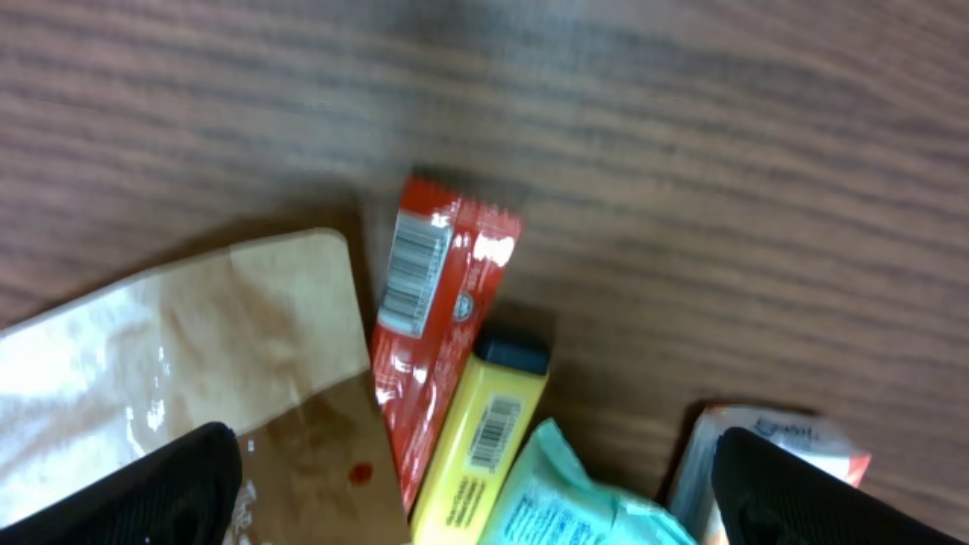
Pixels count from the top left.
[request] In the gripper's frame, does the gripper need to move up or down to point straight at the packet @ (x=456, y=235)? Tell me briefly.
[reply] The gripper should go up.
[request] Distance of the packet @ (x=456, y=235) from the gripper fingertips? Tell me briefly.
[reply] The packet @ (x=456, y=235) sits 5.9 centimeters from the gripper's fingertips.
